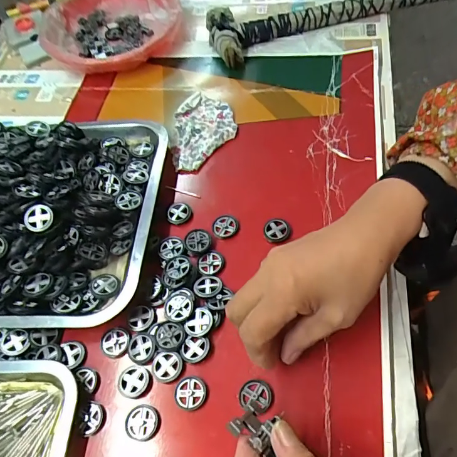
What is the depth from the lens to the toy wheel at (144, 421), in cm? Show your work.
Edges: (142, 404), (142, 442)
Actual size across the view ≈ 3.2 cm
Size in the image = 442 - 404 = 38 px
Focal length ≈ 380 px
Depth = focal length × actual size / size in the image = 380 × 3.2 / 38 = 32.0 cm
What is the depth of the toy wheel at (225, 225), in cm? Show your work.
Edges: (212, 227), (239, 227)
Actual size across the view ≈ 2.8 cm
Size in the image = 239 - 212 = 27 px
Depth = focal length × actual size / size in the image = 380 × 2.8 / 27 = 39.4 cm
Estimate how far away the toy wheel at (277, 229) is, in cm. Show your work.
Edges: (263, 231), (292, 231)
Actual size across the view ≈ 2.9 cm
Size in the image = 292 - 263 = 29 px
Depth = focal length × actual size / size in the image = 380 × 2.9 / 29 = 38.0 cm
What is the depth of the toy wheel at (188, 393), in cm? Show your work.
Edges: (191, 376), (191, 411)
Actual size across the view ≈ 3.0 cm
Size in the image = 411 - 376 = 35 px
Depth = focal length × actual size / size in the image = 380 × 3.0 / 35 = 32.6 cm
